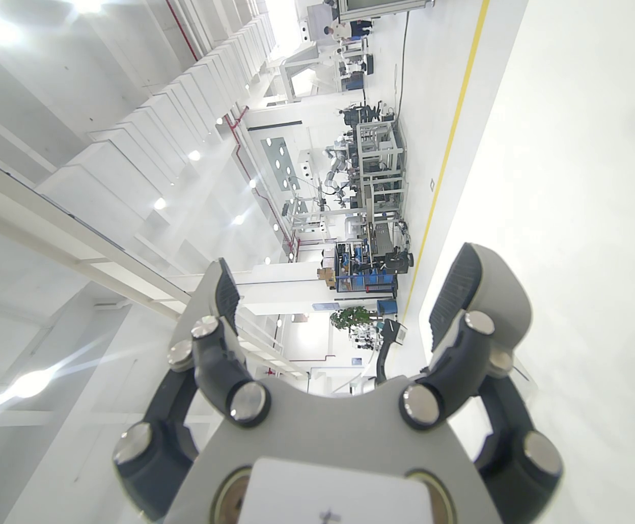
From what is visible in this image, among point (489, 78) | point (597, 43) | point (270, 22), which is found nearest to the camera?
point (597, 43)

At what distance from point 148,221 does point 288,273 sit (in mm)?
3204

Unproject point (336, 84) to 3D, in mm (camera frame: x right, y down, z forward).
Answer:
(497, -4582, 5418)

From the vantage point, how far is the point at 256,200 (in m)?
6.683

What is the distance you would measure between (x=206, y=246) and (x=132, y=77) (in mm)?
3238

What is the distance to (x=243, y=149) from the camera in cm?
609.0

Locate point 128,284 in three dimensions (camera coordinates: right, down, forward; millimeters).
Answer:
(-3163, 352, 4206)

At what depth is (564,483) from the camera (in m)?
0.238

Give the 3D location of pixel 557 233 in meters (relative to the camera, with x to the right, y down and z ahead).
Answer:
(0.249, -0.029, 0.211)

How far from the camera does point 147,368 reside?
5039 mm

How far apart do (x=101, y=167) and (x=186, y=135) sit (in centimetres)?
136.7

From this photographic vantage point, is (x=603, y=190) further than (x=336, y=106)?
No

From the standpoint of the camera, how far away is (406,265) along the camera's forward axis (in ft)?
13.558

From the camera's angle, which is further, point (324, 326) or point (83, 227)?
point (324, 326)

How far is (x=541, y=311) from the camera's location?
0.807 feet

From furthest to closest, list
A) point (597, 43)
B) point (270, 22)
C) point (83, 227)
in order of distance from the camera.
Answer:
point (270, 22)
point (83, 227)
point (597, 43)

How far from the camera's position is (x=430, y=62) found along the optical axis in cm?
214.1

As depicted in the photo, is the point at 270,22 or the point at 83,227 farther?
the point at 270,22

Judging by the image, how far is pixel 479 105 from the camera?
4.624 feet

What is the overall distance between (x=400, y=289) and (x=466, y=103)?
4186mm

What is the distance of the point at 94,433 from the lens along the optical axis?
4.463 metres

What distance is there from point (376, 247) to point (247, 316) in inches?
162.64

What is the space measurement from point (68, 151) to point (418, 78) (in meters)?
4.939
